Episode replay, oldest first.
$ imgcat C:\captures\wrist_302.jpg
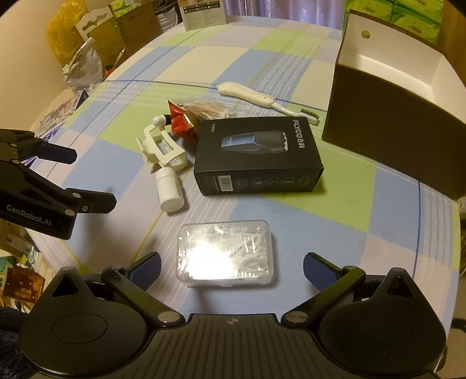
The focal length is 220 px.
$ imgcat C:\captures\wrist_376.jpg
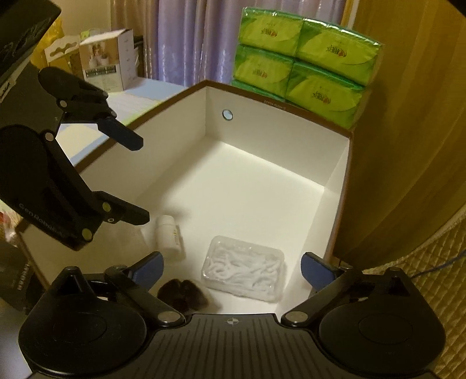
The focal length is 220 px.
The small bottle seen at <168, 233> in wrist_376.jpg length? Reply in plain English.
The longest visible dimension of the small bottle seen at <168, 233> in wrist_376.jpg is 5.7 cm.
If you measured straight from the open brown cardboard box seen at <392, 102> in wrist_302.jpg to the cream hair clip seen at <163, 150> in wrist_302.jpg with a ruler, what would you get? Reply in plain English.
Between the open brown cardboard box seen at <392, 102> in wrist_302.jpg and the cream hair clip seen at <163, 150> in wrist_302.jpg, the distance is 27.6 cm.
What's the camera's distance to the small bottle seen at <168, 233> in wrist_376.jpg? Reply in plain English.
The small bottle seen at <168, 233> in wrist_376.jpg appears at a camera distance of 25.0 cm.
